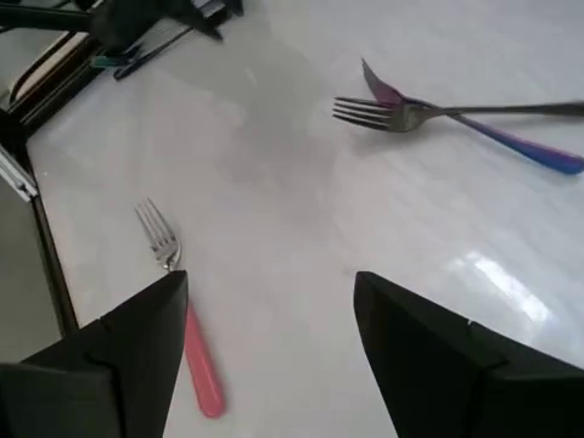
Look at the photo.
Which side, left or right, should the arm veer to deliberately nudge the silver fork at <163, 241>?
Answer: Left.
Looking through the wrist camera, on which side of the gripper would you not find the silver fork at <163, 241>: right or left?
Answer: Right.
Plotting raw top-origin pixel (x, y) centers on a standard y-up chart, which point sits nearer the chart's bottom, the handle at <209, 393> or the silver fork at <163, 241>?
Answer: The silver fork.
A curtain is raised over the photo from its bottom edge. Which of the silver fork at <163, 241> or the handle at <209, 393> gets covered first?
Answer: The handle.
